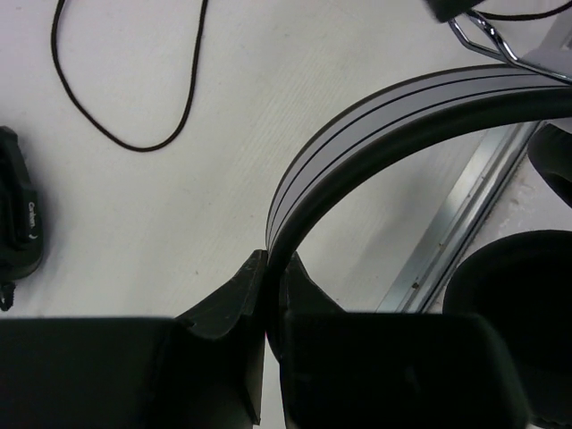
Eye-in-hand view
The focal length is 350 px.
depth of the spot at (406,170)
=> Approx. 31 cm
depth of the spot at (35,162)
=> Approx. 34 cm
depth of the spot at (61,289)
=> Approx. 34 cm
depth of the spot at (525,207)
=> Approx. 30 cm
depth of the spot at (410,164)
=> Approx. 31 cm
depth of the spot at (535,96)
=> Approx. 8 cm
